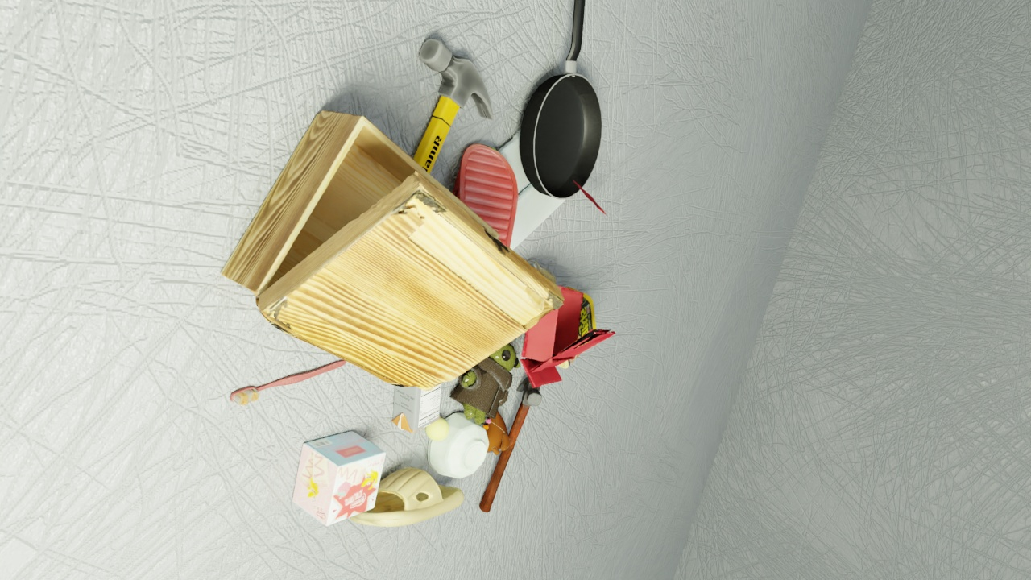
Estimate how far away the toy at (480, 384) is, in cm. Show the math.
Endpoints: (451, 398), (515, 352)
Real size ~ 13.8 cm
Size in pixels = sqrt((515 - 451)**2 + (398 - 352)**2) = 79 px
Focal length ~ 740 px
Depth = focal length * real size / size in pixels = 740 * 13.8 / 79 = 129.3 cm
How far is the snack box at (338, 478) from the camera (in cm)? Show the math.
Endpoints: (338, 433), (338, 522)
Real size ~ 12.7 cm
Size in pixels = 522 - 433 = 89 px
Depth = focal length * real size / size in pixels = 740 * 12.7 / 89 = 105.6 cm
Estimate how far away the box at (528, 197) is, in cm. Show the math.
Endpoints: (499, 149), (547, 219)
Real size ~ 14.3 cm
Size in pixels = sqrt((547 - 499)**2 + (219 - 149)**2) = 85 px
Depth = focal length * real size / size in pixels = 740 * 14.3 / 85 = 124.5 cm
